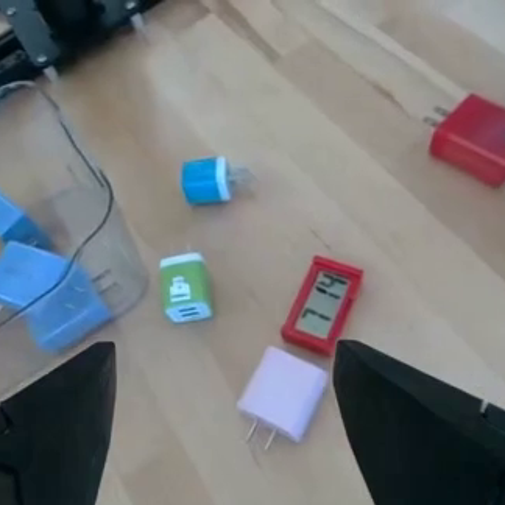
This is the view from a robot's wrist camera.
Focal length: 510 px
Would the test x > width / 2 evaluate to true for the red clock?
yes

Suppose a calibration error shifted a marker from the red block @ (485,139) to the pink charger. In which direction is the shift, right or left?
left

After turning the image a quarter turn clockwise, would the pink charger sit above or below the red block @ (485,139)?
above

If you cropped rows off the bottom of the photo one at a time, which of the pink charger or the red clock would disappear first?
the pink charger

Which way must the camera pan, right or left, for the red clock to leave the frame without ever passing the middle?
left

